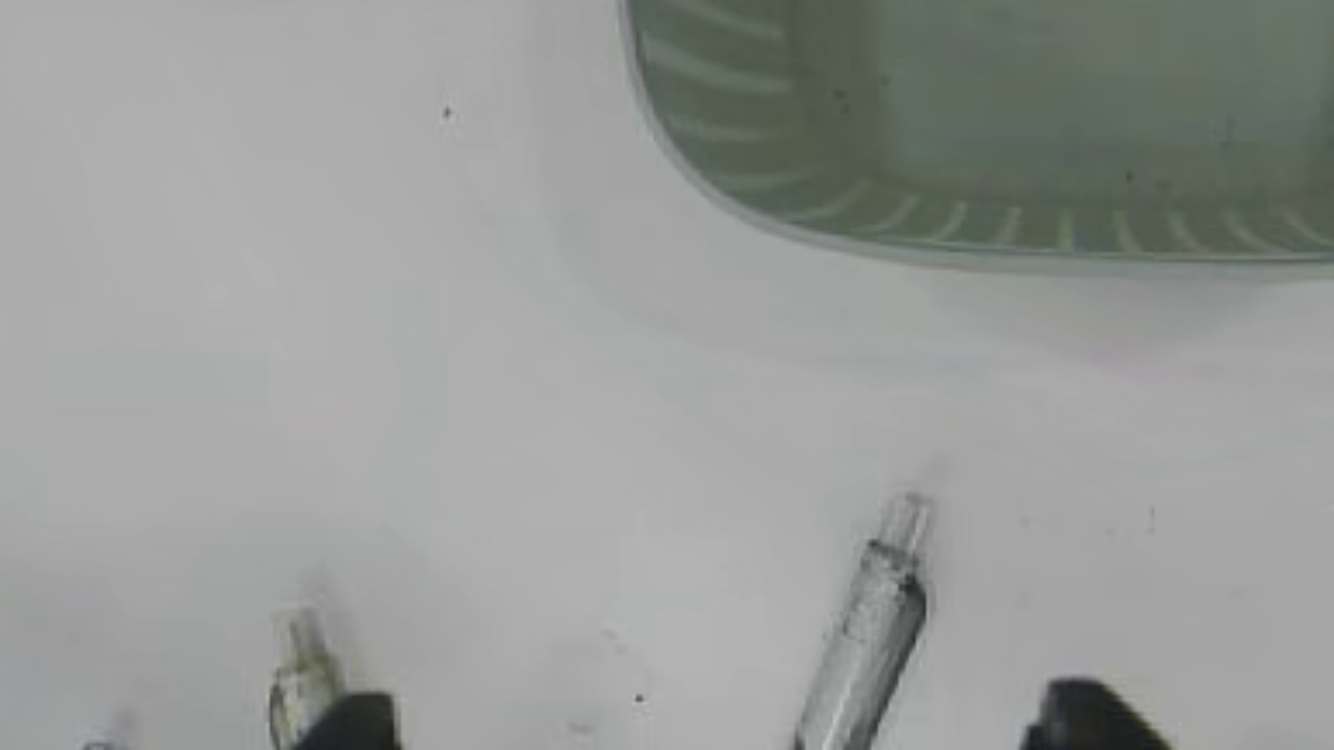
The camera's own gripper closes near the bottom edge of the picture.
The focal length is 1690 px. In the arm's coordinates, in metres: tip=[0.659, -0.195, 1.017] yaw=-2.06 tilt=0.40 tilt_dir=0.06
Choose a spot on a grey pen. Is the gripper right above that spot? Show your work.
Grey pen: pixel (886, 616)
Spot straight below the gripper: (920, 408)
Offset right in the image ~ -0.006 m
Offset up in the image ~ -0.040 m
Image right, in the arm's axes = (cos(yaw), sin(yaw)) = (cos(-2.06), sin(-2.06)) = (-0.470, -0.883)
Image up, in the arm's axes = (-sin(yaw), cos(yaw)) = (0.883, -0.470)
Move = offset right * image right + offset up * image up = -0.006 * (-0.470, -0.883) + (-0.040) * (0.883, -0.470) = (-0.033, 0.024) m
New position = tip + move = (0.659, -0.195) + (-0.033, 0.024) = (0.626, -0.171) m
Distance to move = sqrt((-0.033)**2 + 0.024**2) = 0.041 m
Lined up (within 0.02 m)? 0.041 >= 0.02, so no
